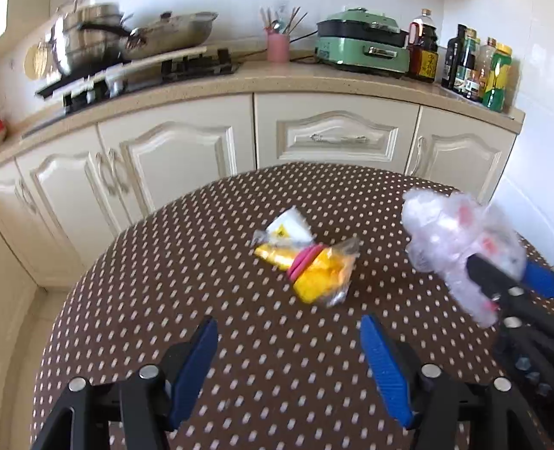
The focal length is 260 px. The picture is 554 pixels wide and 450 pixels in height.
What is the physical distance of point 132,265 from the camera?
8.48 inches

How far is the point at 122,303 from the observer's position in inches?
7.19

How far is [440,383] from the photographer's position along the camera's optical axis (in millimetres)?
57

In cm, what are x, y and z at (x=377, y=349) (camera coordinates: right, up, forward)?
(3.9, -4.7, 8.8)

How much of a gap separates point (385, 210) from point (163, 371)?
257 mm

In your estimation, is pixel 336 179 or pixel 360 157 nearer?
pixel 336 179

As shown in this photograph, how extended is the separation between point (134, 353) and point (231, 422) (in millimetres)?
85

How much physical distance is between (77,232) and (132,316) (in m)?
0.83

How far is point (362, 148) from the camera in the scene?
61.4 centimetres

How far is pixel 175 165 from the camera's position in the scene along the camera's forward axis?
25.13 inches

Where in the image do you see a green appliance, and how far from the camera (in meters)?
(363,46), 0.551 meters

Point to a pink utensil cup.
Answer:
(277,46)

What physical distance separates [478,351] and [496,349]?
11.3 cm

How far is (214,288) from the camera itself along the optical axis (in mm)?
193

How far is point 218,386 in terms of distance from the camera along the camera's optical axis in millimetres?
132

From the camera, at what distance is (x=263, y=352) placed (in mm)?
150

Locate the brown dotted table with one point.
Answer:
(243, 393)

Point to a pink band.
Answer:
[302, 263]

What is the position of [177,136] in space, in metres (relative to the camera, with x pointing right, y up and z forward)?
(-0.240, 0.219, 0.588)

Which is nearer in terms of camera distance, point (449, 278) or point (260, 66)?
point (449, 278)

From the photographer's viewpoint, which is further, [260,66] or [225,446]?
[260,66]
